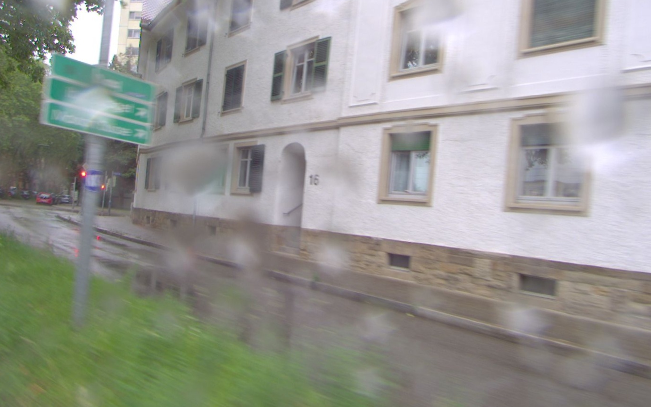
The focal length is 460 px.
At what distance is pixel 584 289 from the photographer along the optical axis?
27.7ft

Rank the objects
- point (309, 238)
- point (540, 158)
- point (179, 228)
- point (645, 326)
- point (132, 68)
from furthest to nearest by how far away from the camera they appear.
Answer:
point (179, 228) > point (309, 238) > point (540, 158) > point (645, 326) > point (132, 68)

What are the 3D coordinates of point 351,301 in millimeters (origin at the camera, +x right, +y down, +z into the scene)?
(436, 1656, 8108)

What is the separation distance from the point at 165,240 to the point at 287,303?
4807mm

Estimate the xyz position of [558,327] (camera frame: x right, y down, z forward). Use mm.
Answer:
(3429, 1771, 7040)

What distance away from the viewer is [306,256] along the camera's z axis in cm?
1348

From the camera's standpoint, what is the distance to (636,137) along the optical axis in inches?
324

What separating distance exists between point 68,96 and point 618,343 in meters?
7.11

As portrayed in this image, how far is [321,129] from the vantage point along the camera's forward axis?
13.5m

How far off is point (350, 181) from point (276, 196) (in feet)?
10.8

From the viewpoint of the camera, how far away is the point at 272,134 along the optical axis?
1520 cm

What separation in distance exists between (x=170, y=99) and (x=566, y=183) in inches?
694

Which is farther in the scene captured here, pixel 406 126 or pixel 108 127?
pixel 406 126

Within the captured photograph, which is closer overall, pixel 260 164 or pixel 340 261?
pixel 340 261

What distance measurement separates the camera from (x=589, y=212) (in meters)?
8.55

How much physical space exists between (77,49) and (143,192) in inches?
846

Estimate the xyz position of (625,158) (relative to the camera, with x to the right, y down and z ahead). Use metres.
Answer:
(5.11, -0.73, 8.30)

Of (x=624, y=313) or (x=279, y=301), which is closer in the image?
(x=624, y=313)

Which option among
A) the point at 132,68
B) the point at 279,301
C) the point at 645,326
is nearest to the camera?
the point at 132,68

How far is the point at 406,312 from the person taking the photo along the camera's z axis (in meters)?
7.75

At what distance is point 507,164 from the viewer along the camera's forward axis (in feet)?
31.6

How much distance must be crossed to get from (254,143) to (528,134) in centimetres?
904

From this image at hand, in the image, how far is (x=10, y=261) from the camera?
568cm
